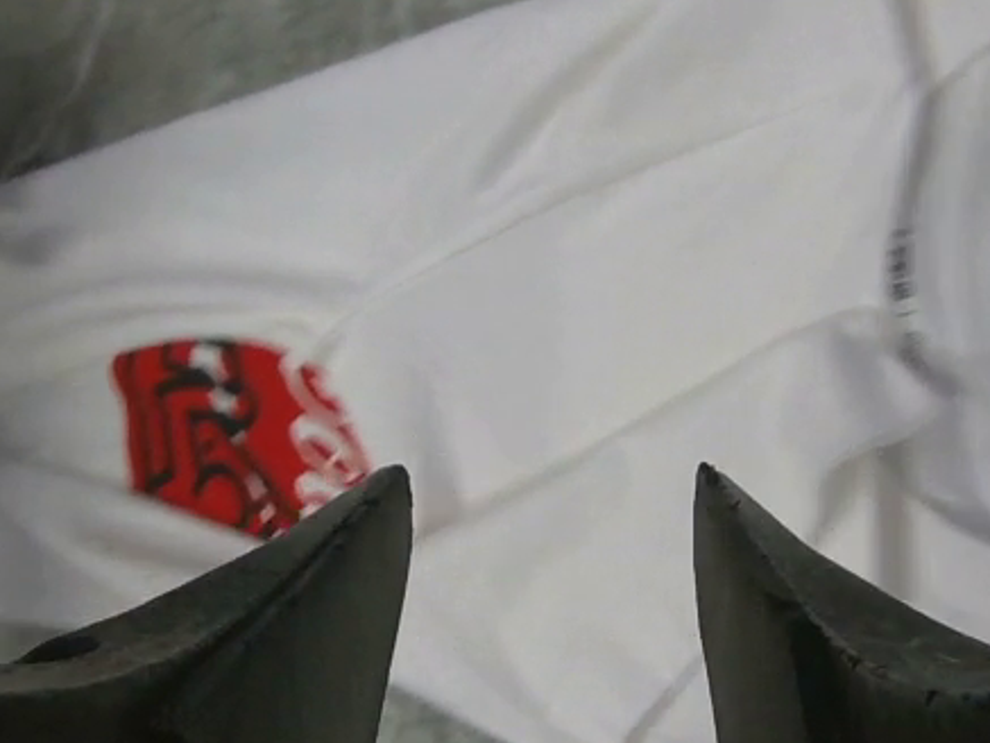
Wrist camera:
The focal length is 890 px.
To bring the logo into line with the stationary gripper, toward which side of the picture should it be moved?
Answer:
Right
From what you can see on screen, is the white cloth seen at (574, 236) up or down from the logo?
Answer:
Up
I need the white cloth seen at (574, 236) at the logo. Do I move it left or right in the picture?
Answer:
Left
